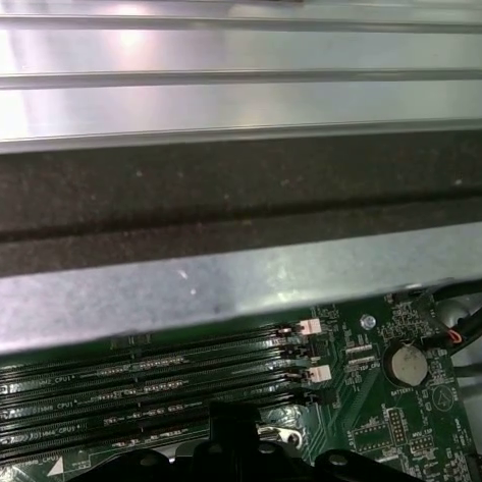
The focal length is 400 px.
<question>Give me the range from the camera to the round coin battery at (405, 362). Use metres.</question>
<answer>~0.198 metres</answer>
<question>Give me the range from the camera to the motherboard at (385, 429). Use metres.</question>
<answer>~0.195 metres</answer>
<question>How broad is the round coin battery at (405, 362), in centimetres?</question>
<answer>~2.2 centimetres</answer>
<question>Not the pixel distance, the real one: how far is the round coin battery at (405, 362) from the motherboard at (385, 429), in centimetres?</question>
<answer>~3.4 centimetres</answer>
